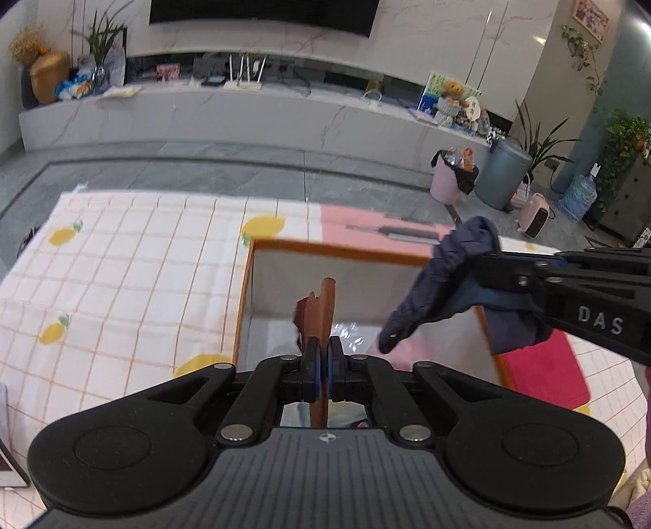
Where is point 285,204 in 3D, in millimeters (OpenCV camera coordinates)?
(-63, -105, 466)

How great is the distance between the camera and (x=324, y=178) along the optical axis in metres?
1.36

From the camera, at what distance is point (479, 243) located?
15.7 centimetres

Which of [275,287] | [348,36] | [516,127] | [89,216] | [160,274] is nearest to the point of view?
[275,287]

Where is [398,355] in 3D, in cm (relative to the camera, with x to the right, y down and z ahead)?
(8.1, 9.3, 32.6)

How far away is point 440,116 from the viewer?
59.94 inches

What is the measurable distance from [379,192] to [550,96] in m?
1.59

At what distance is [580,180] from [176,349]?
2.87 meters

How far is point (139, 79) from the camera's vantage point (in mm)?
1281

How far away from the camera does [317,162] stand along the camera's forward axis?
1.45 metres

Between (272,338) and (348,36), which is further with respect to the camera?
(348,36)

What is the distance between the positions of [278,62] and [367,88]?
20.97 inches

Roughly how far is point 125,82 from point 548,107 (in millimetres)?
2791

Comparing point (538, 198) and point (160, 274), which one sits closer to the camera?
point (160, 274)

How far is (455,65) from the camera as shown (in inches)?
53.90

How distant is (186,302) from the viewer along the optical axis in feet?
1.04

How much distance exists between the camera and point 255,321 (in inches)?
12.56
